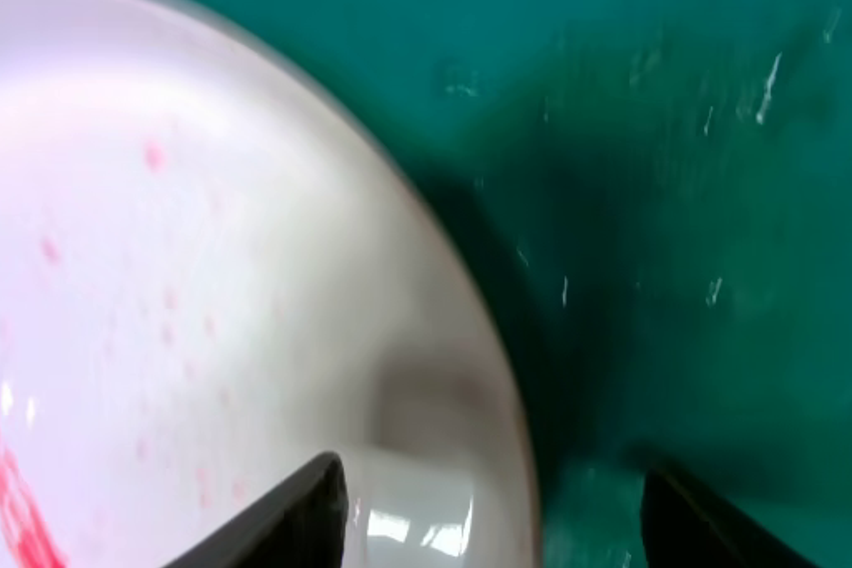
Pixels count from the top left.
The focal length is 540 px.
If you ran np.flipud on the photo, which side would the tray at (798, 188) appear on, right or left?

Right

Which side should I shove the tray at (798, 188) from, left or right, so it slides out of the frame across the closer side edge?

Left

